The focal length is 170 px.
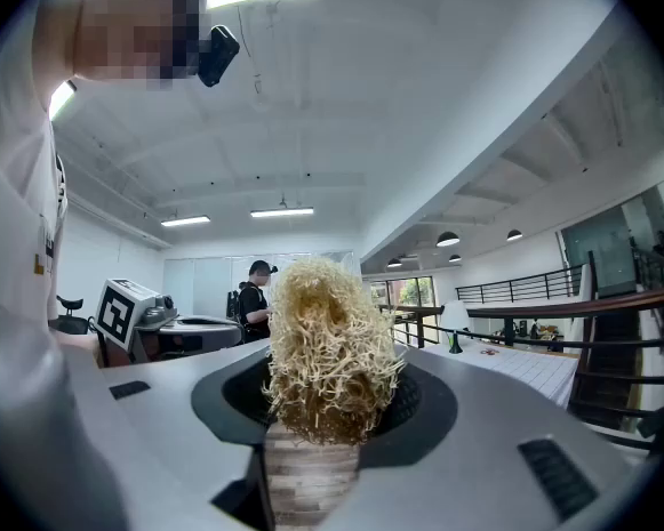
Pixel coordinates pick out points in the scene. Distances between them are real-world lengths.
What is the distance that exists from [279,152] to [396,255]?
5.100 m

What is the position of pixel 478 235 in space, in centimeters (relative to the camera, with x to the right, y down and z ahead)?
(540.9, -103.7, 525.7)

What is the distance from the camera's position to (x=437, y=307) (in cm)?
182.4

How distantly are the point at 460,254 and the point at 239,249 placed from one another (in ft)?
26.077

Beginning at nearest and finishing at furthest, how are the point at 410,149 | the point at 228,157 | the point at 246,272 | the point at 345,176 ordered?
the point at 410,149
the point at 228,157
the point at 345,176
the point at 246,272

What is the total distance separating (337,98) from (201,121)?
6.798 feet

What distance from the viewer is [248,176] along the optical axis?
3.153m

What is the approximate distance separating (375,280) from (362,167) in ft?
13.931

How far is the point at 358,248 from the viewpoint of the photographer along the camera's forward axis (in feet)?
14.160

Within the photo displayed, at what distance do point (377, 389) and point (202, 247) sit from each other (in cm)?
523.2

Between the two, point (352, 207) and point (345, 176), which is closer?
point (345, 176)

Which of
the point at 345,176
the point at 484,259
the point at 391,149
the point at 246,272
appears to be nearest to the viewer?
the point at 391,149

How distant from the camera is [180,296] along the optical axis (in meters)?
3.586

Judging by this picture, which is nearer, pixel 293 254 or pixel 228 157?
pixel 228 157

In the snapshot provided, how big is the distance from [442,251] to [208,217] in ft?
25.138

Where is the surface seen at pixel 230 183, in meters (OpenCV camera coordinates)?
(-2.266, -1.824, 3.266)

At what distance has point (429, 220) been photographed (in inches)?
190.73

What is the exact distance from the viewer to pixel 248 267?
408.7 centimetres

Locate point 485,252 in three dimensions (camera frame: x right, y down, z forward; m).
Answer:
(5.589, -0.397, 5.136)

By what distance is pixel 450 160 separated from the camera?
1275 mm

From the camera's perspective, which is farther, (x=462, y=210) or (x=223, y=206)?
(x=462, y=210)

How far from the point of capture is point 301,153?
2.782 meters

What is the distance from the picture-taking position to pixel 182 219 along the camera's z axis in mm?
2779
